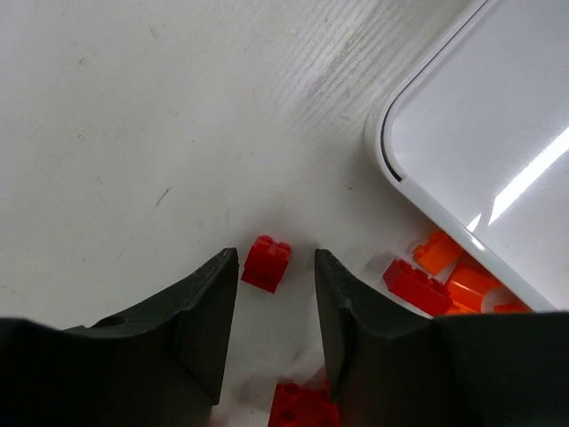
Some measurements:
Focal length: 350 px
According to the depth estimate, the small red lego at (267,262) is 141mm from the camera.
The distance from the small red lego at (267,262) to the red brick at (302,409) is 68mm.
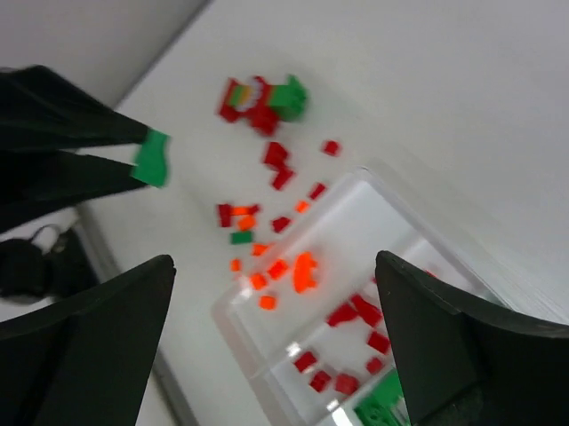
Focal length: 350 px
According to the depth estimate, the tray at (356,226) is 425mm from the camera.
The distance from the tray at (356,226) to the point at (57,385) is 376mm.
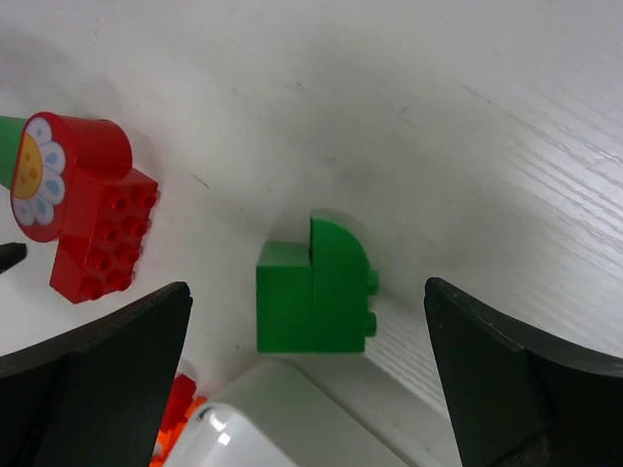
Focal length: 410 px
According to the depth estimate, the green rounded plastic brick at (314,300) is 139mm from the camera.
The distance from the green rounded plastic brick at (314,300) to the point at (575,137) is 102mm.
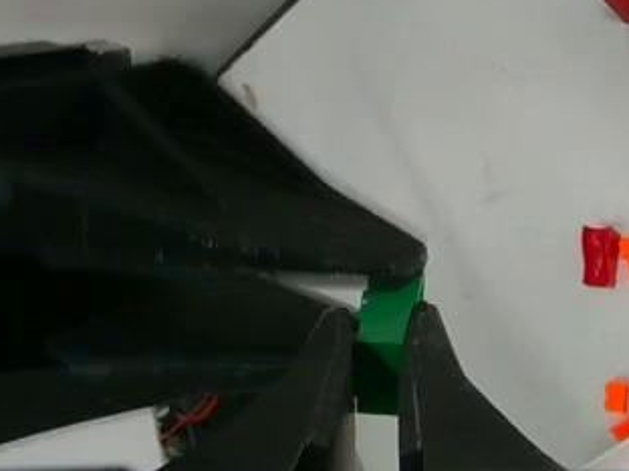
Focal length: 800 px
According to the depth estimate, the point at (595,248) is 429mm from the camera.
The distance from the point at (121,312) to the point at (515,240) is 341mm.
